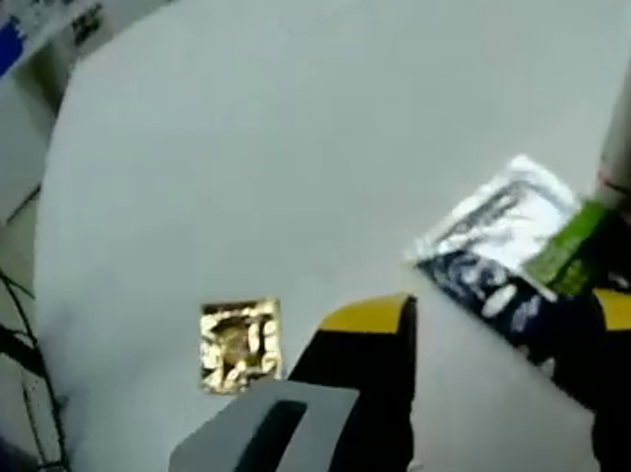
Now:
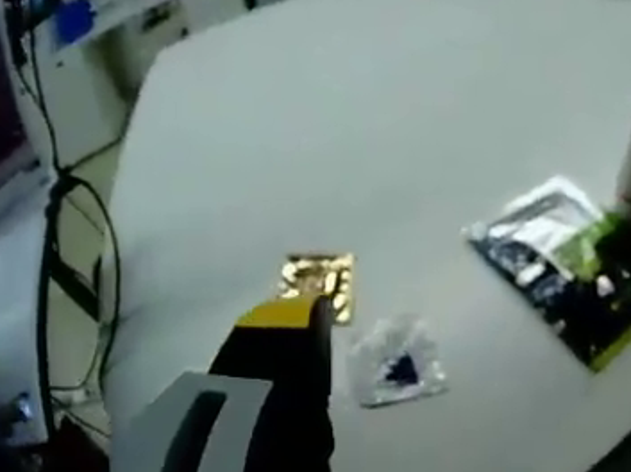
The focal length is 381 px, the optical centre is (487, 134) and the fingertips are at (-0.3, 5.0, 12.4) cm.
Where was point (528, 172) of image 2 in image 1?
[479, 159]
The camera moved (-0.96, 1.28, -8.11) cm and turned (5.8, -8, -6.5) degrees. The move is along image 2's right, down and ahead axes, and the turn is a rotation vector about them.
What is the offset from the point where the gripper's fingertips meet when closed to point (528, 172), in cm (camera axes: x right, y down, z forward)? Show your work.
In image 1: (479, 159)
Lens distortion: small
Corrected for the turn = (479, 159) rotated by (-5.8, 8, 6.5) degrees = (528, 200)
Shift in y = 200 - 172 = 28 px
Pixels from centre = 200 - 134 = 66 px
Depth = (focal length * move down - pixels from centre * move ahead) / shift = (381 * 1.28 - 66 * (-8.11)) / 28 = (487.68 - (-535.26)) / 28 = 1022.94 / 28 = 36.5 cm
Right of the camera = (x - centre x) * depth / focal length = (528 - 487) * 36.5 / 381 = 3.9 cm
Down from the camera = (y - centre y) * depth / focal length = (172 - 134) * 36.5 / 381 = 3.6 cm
Offset = (right, down, depth) - fingertips = (3.9, 3.6, 36.5) - (-0.3, 5.0, 12.4) = (4.2, -1.4, 24.1) cm
Is that point where the fingertips would close? no
